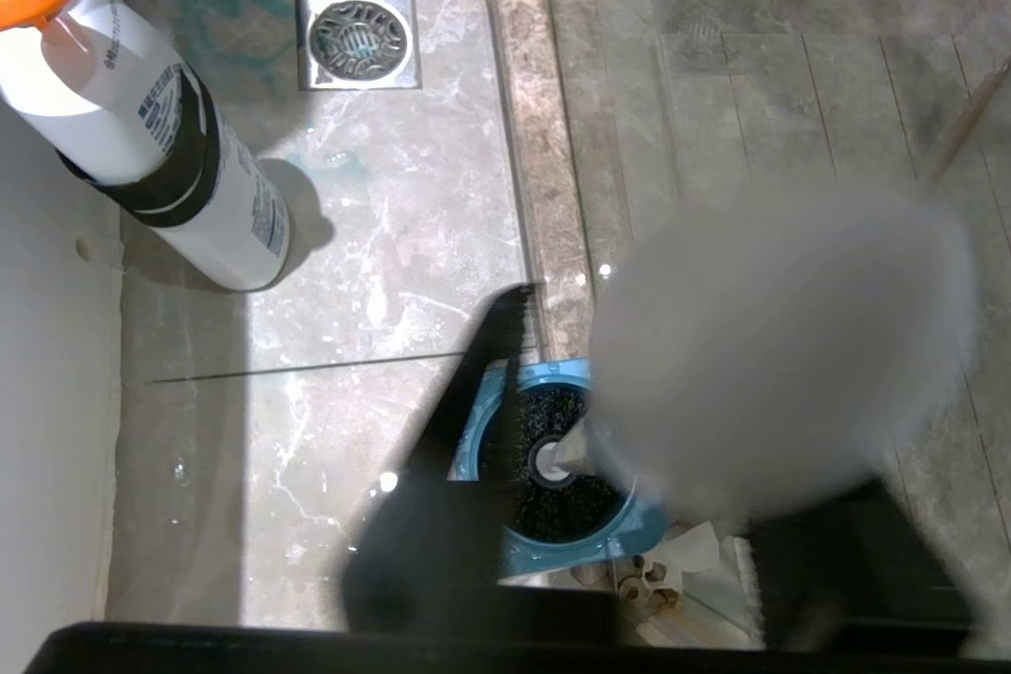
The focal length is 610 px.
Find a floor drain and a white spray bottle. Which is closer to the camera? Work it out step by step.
Floor drain: pixel (358, 36), depth ≈ 52.0 cm
White spray bottle: pixel (153, 159), depth ≈ 28.6 cm
Depths: 28.6 < 52.0
Closer to the camera: white spray bottle
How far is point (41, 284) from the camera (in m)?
0.362
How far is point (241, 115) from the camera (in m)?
0.487
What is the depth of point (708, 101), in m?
0.543
